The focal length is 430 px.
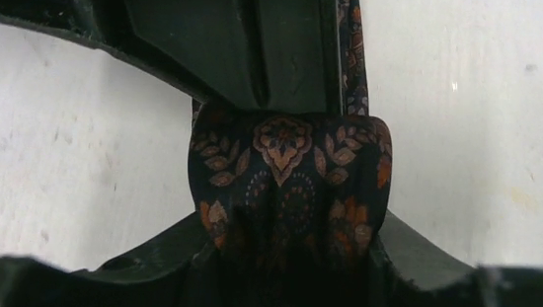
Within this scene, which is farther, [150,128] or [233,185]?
[150,128]

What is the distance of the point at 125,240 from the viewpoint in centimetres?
15.9

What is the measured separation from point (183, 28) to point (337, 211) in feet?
0.19

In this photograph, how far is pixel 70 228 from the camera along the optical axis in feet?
0.54

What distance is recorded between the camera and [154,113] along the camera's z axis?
0.565 feet

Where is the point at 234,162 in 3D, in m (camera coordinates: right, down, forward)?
(-0.008, 0.002, 0.099)

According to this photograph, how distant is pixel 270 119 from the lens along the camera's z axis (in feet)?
0.34

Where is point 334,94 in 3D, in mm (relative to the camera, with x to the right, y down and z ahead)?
(15, -14, 102)

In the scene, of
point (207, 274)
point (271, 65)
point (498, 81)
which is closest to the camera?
point (207, 274)

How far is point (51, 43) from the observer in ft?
0.62

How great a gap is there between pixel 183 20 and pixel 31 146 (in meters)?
0.10

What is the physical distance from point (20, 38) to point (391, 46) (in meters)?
0.16

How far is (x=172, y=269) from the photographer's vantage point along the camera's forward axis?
0.228 feet

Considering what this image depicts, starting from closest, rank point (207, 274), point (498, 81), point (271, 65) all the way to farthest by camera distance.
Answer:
point (207, 274)
point (271, 65)
point (498, 81)

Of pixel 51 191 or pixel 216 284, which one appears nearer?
pixel 216 284

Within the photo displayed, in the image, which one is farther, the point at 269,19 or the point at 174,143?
the point at 174,143

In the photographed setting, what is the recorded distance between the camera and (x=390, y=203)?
15.1cm

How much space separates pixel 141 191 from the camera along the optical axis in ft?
0.54

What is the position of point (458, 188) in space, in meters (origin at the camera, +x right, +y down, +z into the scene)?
(0.068, 0.013, 0.149)

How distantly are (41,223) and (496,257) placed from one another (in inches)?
6.40

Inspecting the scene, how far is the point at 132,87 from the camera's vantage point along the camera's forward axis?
0.580 ft

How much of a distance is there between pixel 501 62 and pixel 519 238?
2.72 inches

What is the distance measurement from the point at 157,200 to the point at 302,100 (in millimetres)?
80
